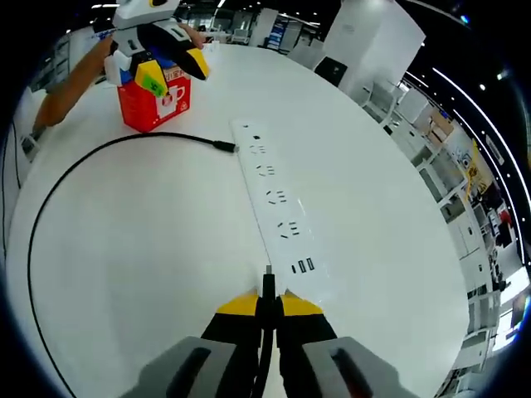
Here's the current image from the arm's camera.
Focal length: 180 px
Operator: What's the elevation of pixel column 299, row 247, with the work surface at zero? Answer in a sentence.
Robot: Its height is 0.0 centimeters.
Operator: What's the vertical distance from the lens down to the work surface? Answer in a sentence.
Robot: It's 15.6 centimeters up.
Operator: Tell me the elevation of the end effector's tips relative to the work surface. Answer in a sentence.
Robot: The tips are 2.6 centimeters up.
